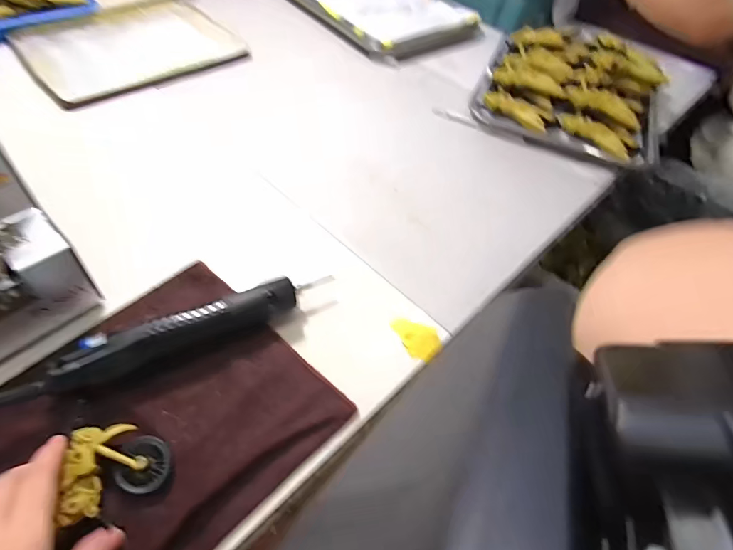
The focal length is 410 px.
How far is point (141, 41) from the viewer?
631mm

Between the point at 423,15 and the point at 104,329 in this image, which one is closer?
the point at 104,329

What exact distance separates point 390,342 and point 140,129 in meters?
0.46

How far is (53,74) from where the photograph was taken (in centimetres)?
53.7

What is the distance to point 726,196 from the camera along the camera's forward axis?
757mm

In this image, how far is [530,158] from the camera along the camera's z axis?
0.59m

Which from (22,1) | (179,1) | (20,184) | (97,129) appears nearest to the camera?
(20,184)

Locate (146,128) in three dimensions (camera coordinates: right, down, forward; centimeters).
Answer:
(-31.1, -20.4, 54.6)

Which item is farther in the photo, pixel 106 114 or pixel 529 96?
pixel 529 96

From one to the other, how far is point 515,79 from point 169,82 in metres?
0.51

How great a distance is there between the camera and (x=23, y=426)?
26.9 centimetres

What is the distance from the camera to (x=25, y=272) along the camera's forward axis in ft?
0.89

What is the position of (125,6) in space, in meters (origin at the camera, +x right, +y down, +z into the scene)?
(-0.428, -0.471, 0.687)

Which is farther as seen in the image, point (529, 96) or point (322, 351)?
point (529, 96)

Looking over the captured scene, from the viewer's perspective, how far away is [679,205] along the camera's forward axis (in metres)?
0.78

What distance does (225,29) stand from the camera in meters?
0.69

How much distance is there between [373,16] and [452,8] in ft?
0.48

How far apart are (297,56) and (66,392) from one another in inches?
23.28

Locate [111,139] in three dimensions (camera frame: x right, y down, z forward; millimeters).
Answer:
(-342, -179, 512)

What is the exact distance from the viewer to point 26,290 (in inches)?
11.09

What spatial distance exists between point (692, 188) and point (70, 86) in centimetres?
100.0

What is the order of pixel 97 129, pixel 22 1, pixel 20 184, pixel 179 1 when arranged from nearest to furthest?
pixel 20 184
pixel 97 129
pixel 22 1
pixel 179 1

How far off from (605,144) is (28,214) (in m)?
0.68
